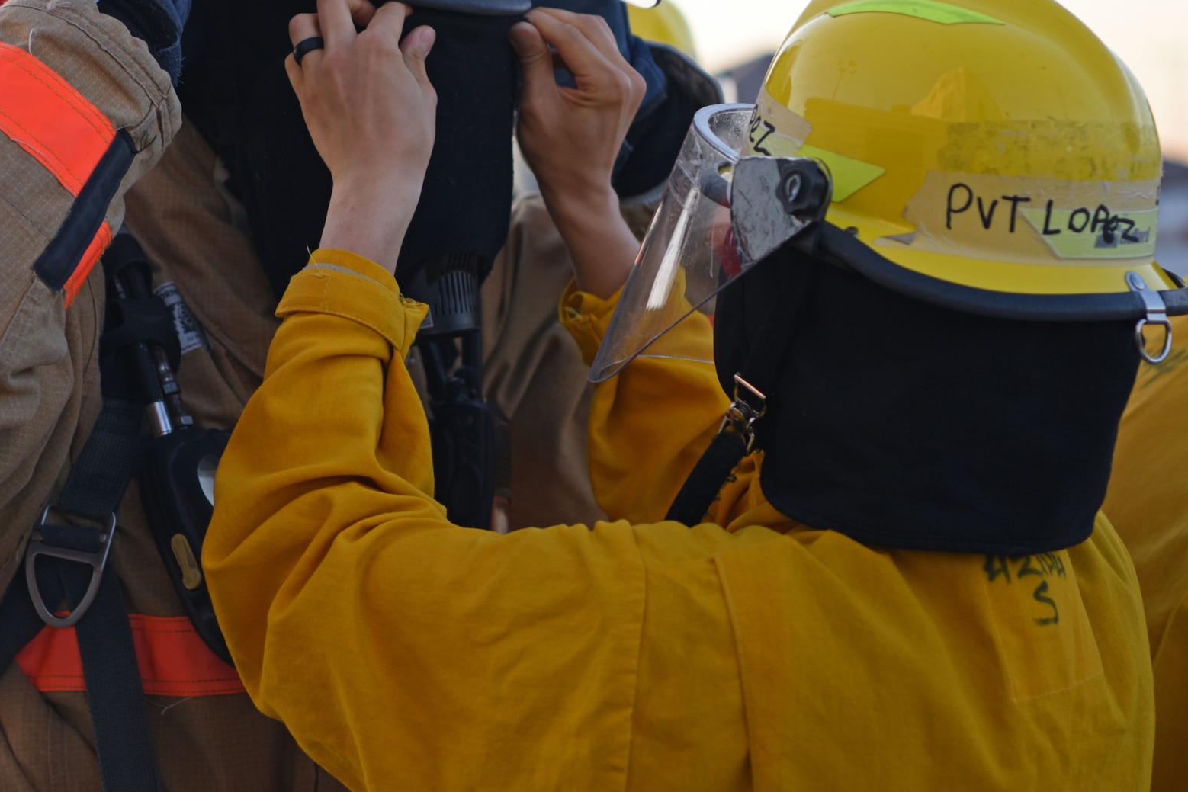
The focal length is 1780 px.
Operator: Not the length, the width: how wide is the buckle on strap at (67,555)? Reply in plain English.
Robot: Edge to edge, the buckle on strap at (67,555) spans 51 mm.
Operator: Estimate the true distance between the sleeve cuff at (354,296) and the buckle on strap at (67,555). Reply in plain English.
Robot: As the crow flies, the sleeve cuff at (354,296) to the buckle on strap at (67,555) is 241 mm.
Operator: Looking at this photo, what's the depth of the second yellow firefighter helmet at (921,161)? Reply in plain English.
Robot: From the viewpoint of this photo, the second yellow firefighter helmet at (921,161) is 1040 mm away.
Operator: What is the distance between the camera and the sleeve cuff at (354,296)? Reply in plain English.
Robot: The range from the camera to the sleeve cuff at (354,296) is 1109 mm.
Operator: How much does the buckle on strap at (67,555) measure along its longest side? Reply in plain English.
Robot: Taking its longest dimension, the buckle on strap at (67,555) measures about 80 mm.
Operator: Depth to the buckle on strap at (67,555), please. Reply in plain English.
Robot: The buckle on strap at (67,555) has a depth from the camera of 1107 mm.
